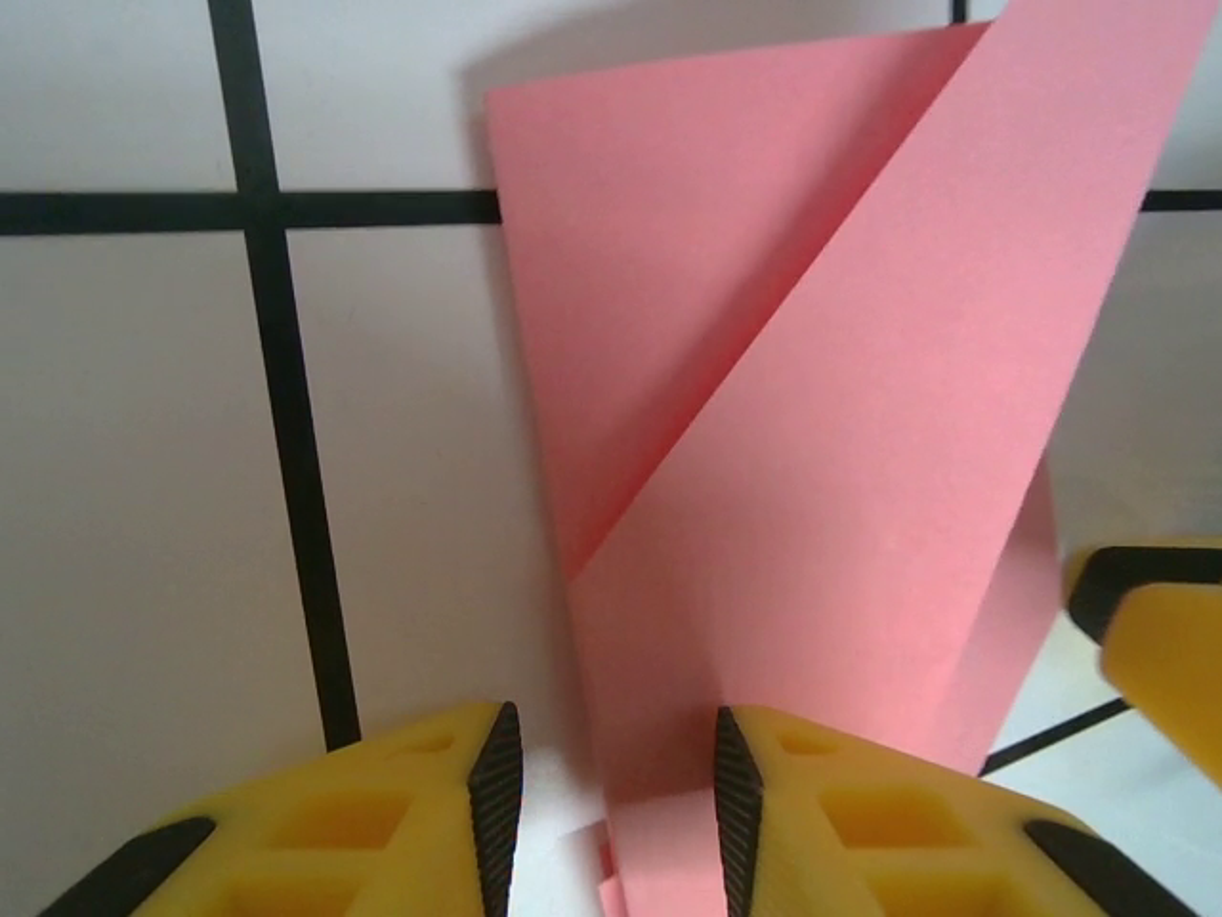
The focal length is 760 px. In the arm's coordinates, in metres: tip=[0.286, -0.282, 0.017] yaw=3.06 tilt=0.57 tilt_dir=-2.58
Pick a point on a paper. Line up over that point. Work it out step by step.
Paper: at (821, 440)
Going straight down, the gripper lands at: (599, 720)
Offset right in the picture ~ 0.030 m
Offset up in the picture ~ 0.036 m
Picture right, in the arm's axes = (cos(yaw), sin(yaw)) = (cos(3.06), sin(3.06)) = (-0.997, 0.082)
Picture up, in the arm's axes = (-sin(yaw), cos(yaw)) = (-0.082, -0.997)
Move = offset right * picture right + offset up * picture up = 0.030 * (-0.997, 0.082) + 0.036 * (-0.082, -0.997) = (-0.033, -0.033) m
New position = tip + move = (0.286, -0.282) + (-0.033, -0.033) = (0.253, -0.315) m
Length of the move = sqrt((-0.033)**2 + (-0.033)**2) = 0.047 m
Lined up to begin with (within 0.02 m)? 0.047 >= 0.02, so no
